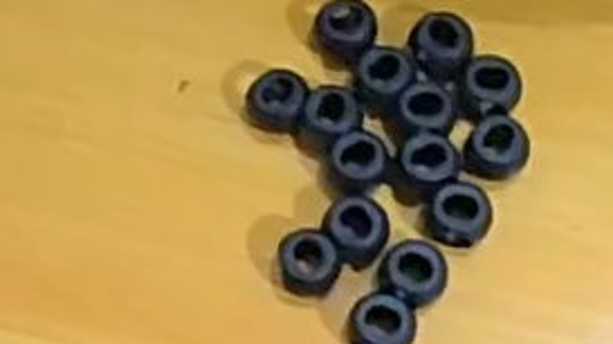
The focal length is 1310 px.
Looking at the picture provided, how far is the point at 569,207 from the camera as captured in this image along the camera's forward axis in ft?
1.162

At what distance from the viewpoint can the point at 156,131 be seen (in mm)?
368

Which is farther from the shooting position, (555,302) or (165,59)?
(165,59)

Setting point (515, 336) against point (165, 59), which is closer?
point (515, 336)

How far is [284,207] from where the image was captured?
358mm

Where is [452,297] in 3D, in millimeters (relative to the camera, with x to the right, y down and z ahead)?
(38, 33, 341)

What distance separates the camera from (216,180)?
36.1 centimetres

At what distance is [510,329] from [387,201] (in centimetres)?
4.9

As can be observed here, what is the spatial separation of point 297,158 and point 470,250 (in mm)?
54

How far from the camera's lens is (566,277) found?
0.346 meters

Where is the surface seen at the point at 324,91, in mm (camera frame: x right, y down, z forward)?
(5, -22, 362)

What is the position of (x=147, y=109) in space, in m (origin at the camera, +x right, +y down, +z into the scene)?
(-0.045, -0.018, 0.372)

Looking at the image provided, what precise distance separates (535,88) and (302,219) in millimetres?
75

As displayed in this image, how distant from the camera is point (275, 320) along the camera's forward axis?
1.143 feet

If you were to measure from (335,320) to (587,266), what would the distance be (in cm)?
6.8

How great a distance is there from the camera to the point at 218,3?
38.6 cm

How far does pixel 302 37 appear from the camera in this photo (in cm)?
38.0

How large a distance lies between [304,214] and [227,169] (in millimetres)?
25

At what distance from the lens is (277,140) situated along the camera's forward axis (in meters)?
0.365

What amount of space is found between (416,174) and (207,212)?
5.7cm
